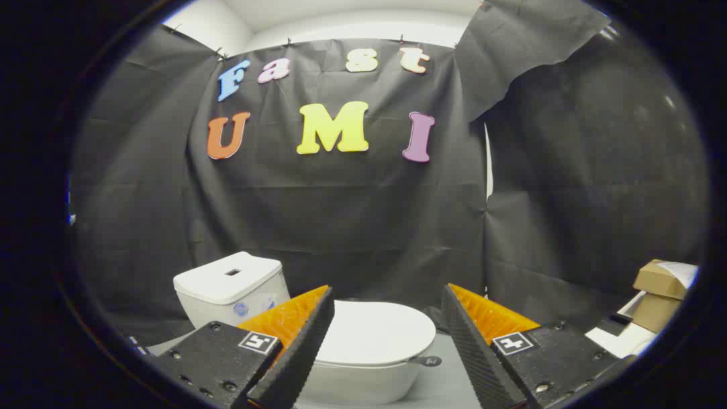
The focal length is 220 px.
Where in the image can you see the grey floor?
(440, 389)

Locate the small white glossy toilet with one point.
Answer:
[360, 369]

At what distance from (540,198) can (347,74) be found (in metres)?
1.170

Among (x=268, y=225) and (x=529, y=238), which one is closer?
(x=529, y=238)

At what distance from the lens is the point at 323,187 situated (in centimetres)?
100.7

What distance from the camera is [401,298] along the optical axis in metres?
1.078

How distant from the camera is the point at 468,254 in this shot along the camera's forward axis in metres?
0.966

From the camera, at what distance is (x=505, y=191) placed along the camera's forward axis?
2.836 feet

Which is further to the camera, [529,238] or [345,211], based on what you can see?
[345,211]

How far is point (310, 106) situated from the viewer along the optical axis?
0.972 metres

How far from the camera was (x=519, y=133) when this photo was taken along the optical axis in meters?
0.707

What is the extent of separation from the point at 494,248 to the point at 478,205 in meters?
0.257

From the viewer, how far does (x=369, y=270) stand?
105.7cm

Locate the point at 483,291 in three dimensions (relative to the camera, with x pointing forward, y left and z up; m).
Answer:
(0.930, -0.621, -0.535)

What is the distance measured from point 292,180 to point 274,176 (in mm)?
102

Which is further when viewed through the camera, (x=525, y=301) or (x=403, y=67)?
(x=403, y=67)

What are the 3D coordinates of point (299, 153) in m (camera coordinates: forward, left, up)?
(0.994, 0.318, 0.280)

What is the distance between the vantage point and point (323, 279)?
3.490 feet

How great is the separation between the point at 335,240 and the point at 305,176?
379mm
